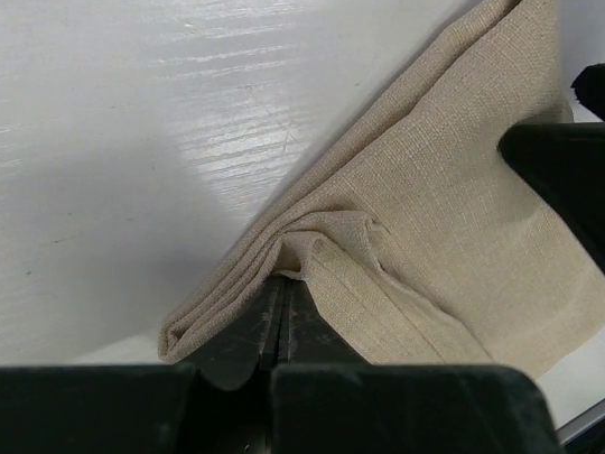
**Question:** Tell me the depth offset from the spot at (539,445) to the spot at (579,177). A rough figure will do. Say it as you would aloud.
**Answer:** Ten centimetres.

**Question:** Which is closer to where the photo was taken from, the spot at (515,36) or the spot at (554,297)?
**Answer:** The spot at (515,36).

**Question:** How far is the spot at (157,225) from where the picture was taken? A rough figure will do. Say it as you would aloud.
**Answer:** Thirteen centimetres.

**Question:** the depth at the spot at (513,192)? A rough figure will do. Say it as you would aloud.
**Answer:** Eighteen centimetres.

